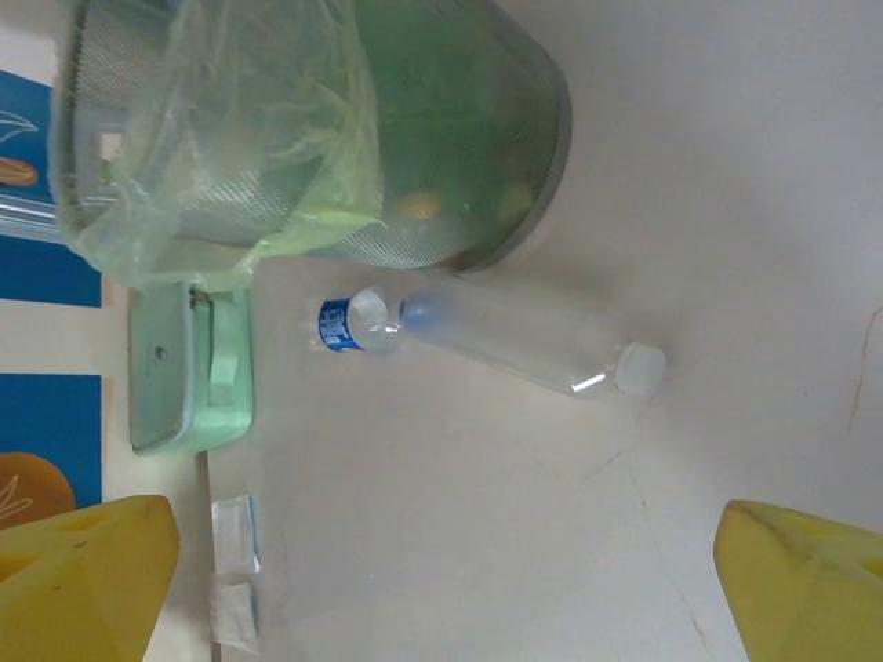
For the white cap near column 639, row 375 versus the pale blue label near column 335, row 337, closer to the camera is the white cap.
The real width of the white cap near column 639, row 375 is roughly 3 centimeters.
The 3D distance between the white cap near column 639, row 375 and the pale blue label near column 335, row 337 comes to 29 centimeters.
